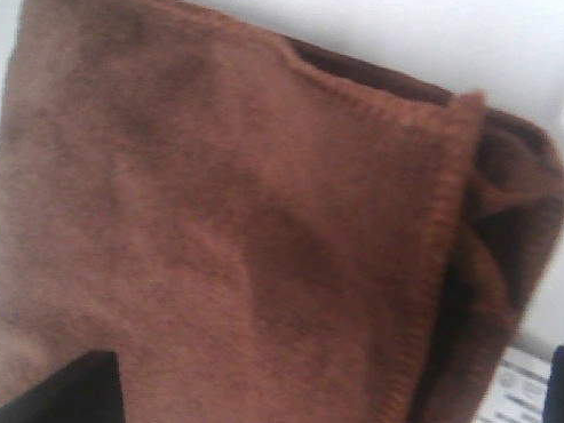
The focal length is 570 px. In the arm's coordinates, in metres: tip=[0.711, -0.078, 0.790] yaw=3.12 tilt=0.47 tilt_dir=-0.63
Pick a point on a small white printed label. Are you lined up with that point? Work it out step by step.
Small white printed label: at (522, 414)
Spot straight below the gripper: (373, 352)
Offset right in the picture ≈ 0.036 m
Offset up in the picture ≈ -0.015 m
Picture right, in the arm's axes = (cos(yaw), sin(yaw)) = (cos(3.12), sin(3.12)) = (-1.000, 0.022)
Picture up, in the arm's axes = (-sin(yaw), cos(yaw)) = (-0.022, -1.000)
Move = offset right × picture right + offset up × picture up = 0.036 × (-1.000, 0.022) + (-0.015) × (-0.022, -1.000) = (-0.036, 0.016) m
New position = tip + move = (0.711, -0.078) + (-0.036, 0.016) = (0.675, -0.062) m
Distance to move = √((-0.036)² + 0.016²) = 0.039 m
Lined up (within 0.02 m)? 0.039 ≥ 0.02, so no
